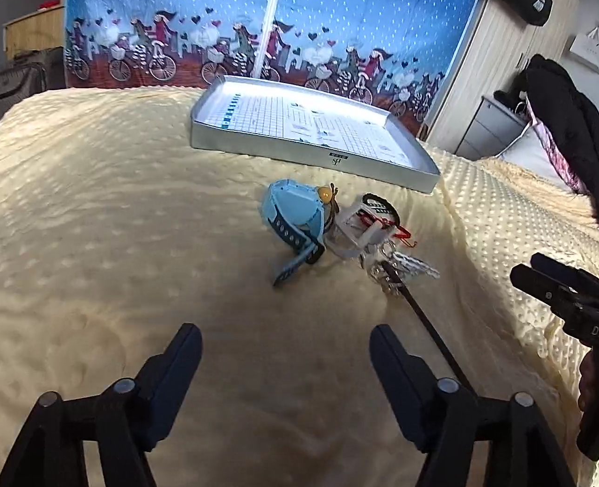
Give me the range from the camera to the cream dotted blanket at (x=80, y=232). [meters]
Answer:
0.159 m
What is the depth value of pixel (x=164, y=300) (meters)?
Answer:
0.161 m
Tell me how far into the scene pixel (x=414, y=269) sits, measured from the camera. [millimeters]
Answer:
281 mm
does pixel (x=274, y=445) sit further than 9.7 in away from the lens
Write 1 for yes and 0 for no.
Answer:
0
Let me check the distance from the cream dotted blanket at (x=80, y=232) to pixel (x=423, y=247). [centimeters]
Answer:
33.5 cm
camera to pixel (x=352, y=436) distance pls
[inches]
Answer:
5.4 in
